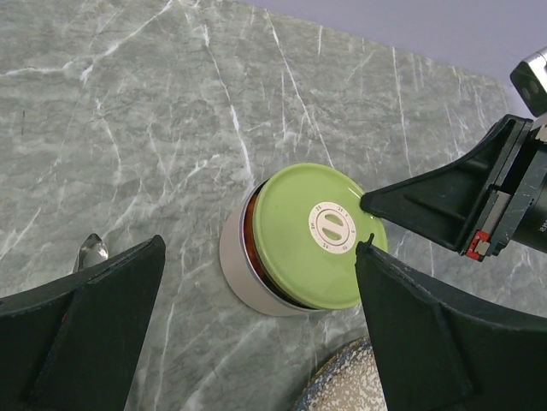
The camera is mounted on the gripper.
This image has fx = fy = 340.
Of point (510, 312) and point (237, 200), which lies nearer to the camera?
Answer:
Point (510, 312) is closer to the camera.
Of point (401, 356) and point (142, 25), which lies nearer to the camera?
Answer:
Point (401, 356) is closer to the camera.
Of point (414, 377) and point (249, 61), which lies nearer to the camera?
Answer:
Point (414, 377) is closer to the camera.
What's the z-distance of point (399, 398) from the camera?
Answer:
Roughly 0.098 m.
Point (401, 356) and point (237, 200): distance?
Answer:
I get 0.243 m.
